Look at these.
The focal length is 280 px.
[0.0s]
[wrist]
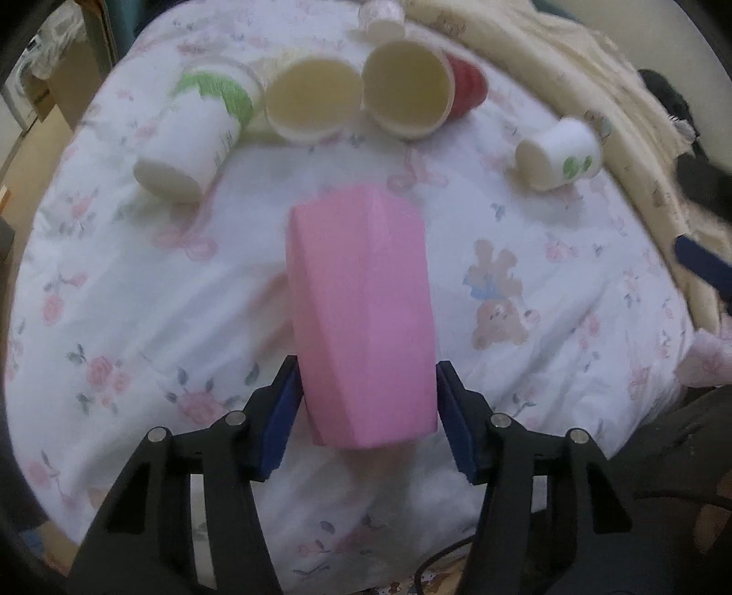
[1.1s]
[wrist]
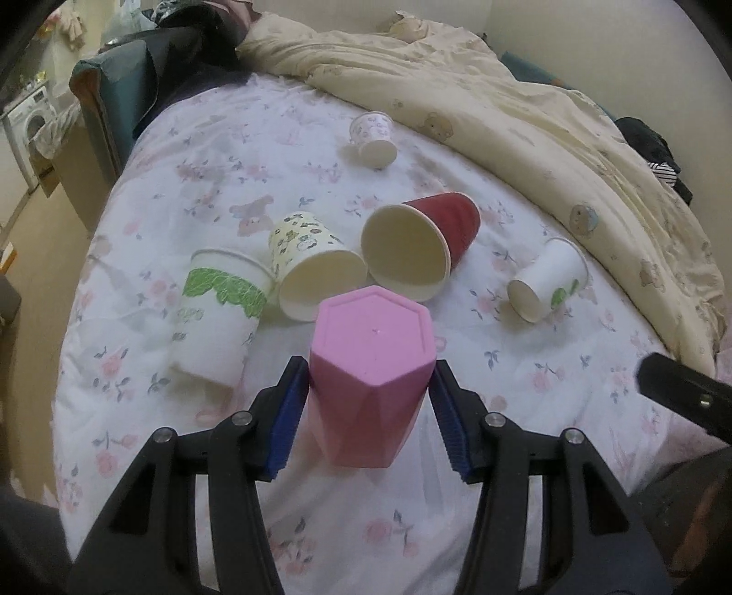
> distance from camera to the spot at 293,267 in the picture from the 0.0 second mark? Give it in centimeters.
About 10.8 centimetres from the camera.
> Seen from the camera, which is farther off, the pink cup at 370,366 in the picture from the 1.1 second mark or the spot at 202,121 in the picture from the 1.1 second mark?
Looks like the spot at 202,121 in the picture from the 1.1 second mark.
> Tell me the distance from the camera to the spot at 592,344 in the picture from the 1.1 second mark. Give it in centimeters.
About 25.6 centimetres.
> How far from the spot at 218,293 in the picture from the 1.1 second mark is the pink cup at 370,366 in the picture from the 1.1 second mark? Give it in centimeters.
Straight line: 11.6 centimetres.
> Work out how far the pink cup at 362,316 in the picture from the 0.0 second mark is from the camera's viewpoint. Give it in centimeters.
I'd estimate 9.6 centimetres.
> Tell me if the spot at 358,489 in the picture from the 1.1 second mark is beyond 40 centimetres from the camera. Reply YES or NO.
NO
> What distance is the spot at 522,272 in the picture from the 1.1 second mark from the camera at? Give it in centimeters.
The depth is 25.6 centimetres.
